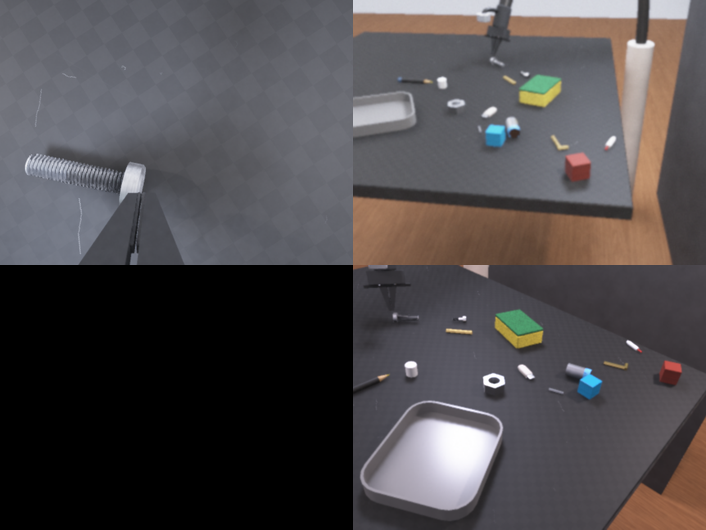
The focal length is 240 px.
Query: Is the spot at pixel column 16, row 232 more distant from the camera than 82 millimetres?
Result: yes
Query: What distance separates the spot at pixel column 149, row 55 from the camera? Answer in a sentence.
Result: It's about 139 millimetres away.
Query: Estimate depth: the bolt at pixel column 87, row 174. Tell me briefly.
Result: Estimated at 116 millimetres.
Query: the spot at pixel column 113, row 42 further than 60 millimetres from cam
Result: yes
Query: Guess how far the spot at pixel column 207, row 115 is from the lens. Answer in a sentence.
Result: The camera is 138 millimetres from the spot at pixel column 207, row 115.
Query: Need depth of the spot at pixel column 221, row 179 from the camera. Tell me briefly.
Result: Roughly 135 millimetres.
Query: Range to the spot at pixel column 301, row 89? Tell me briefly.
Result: Somewhere near 141 millimetres.
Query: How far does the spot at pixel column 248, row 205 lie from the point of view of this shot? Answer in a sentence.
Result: I'd estimate 134 millimetres.
